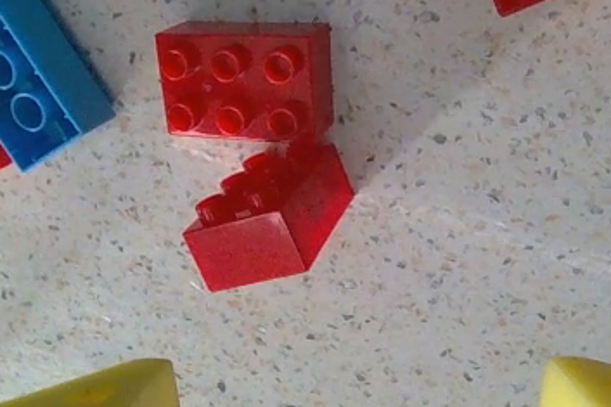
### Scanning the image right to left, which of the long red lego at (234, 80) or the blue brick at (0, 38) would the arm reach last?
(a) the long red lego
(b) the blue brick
b

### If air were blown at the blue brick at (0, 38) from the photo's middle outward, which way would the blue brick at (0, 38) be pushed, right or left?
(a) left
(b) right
a

